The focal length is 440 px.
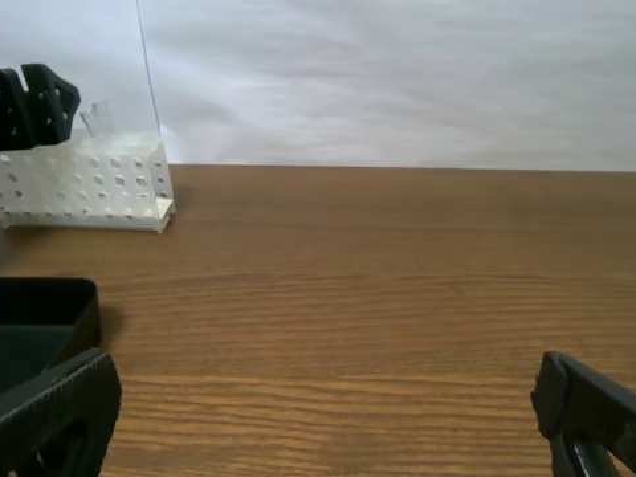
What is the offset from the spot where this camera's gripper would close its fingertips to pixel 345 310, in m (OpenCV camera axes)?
(0.022, 0.031, 0.276)

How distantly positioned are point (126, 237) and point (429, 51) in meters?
0.434

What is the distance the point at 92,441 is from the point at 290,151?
562 mm

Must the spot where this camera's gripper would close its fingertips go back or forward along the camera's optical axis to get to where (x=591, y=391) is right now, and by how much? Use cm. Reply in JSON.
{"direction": "back", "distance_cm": 2.0}

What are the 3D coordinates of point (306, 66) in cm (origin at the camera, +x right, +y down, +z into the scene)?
(-1.4, -22.3, 56.6)

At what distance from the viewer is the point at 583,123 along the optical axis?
0.609m

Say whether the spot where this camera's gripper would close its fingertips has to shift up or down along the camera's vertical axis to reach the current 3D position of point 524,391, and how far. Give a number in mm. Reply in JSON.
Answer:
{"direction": "down", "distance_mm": 78}

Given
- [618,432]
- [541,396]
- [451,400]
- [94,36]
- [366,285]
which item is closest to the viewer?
[618,432]

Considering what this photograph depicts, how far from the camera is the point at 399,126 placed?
1.998ft

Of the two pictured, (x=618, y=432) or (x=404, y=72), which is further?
(x=404, y=72)

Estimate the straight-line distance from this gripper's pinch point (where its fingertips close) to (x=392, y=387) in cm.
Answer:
22.6

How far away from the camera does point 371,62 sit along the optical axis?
56.4 cm

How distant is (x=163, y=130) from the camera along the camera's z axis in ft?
1.998

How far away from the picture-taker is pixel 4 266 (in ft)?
1.381

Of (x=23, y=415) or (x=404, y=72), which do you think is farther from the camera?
(x=404, y=72)

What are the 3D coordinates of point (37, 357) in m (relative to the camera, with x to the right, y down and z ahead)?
(-0.207, 0.088, 0.320)

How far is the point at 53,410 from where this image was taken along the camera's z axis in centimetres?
7.8

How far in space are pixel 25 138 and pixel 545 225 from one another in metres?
0.540

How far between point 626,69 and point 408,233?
39.1 cm

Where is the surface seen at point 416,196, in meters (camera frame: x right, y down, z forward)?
(0.129, -0.054, 0.565)

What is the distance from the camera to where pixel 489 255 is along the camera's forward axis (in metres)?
0.451

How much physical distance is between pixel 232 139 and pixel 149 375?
1.270ft

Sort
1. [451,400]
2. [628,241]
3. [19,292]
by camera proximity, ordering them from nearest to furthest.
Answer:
[451,400]
[19,292]
[628,241]

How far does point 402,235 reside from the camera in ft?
1.589

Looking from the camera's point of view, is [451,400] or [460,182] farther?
[460,182]

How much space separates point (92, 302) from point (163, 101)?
1.192 ft

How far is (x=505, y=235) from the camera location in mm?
489
